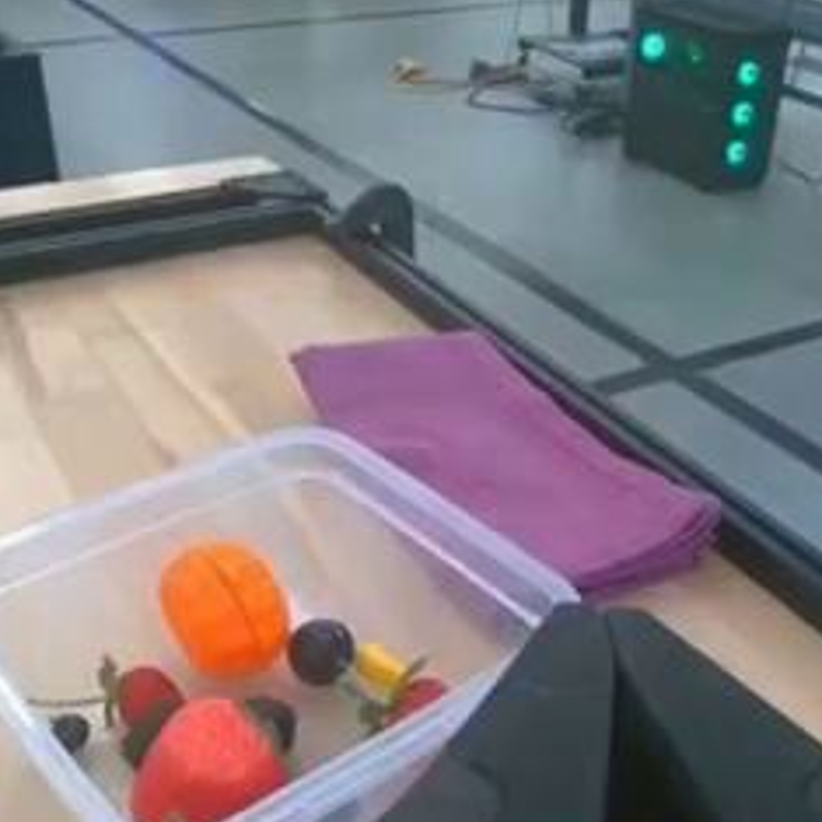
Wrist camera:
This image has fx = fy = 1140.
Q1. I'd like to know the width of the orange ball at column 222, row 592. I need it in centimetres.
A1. 4.0

